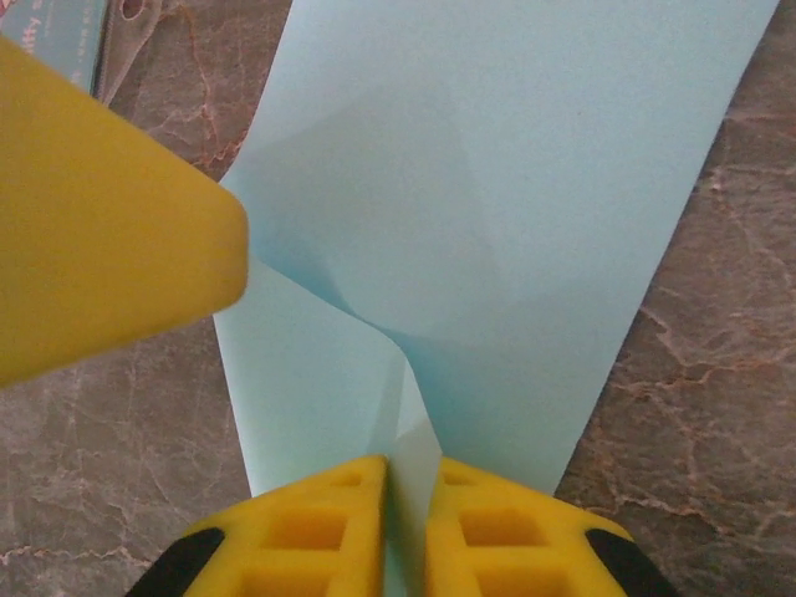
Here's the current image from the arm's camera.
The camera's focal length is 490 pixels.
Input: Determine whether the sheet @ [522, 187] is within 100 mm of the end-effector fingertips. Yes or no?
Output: Yes
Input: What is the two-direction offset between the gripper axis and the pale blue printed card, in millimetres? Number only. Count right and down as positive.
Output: (-110, -81)
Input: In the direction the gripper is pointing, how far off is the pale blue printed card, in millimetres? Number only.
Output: 102
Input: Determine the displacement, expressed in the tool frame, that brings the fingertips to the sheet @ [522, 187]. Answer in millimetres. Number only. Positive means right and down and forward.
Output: (22, -50, 24)
